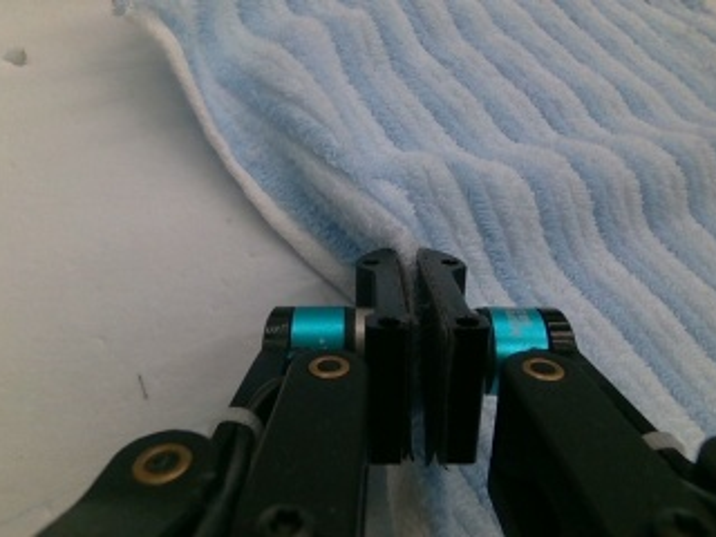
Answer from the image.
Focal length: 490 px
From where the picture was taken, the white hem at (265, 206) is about 107 mm away.
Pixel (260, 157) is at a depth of 114 mm.
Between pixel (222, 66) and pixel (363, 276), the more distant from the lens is pixel (222, 66).
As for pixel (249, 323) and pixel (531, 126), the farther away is pixel (531, 126).
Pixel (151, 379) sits 97 mm from the camera.
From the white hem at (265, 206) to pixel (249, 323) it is 26 mm.
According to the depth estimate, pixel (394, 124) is 137 mm from the camera.
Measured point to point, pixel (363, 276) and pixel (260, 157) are 42 mm apart.
